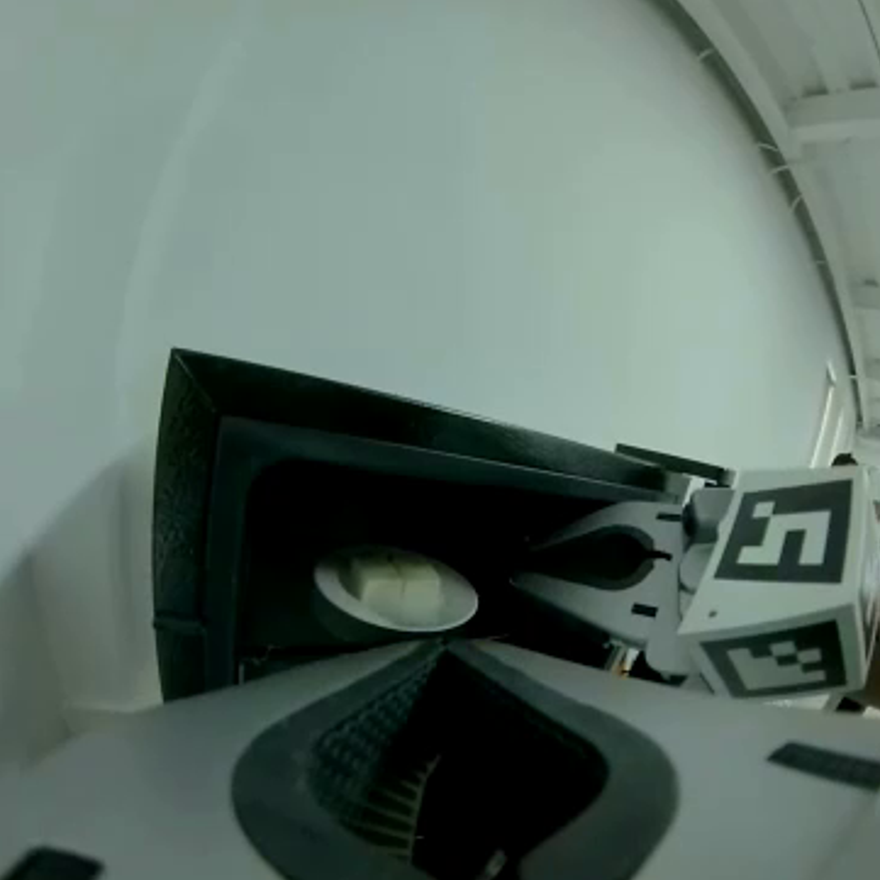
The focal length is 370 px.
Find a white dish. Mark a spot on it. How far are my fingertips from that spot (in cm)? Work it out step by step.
Where the fingertips would meet: pixel (472, 632), depth ≈ 11.0 cm
White dish: pixel (391, 586), depth ≈ 29.1 cm
Ahead = object depth - fingertip depth = 29.1 - 11.0 = 18.1 cm
Right of the fingertips ≈ -5.4 cm
Down from the fingertips ≈ 4.7 cm
Distance = √(ahead² + right² + down²) = √(18.1² + (-5.4)² + 4.7²) = 19.5 cm
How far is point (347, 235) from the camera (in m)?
0.528
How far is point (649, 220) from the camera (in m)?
0.830
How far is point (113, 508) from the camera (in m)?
0.457
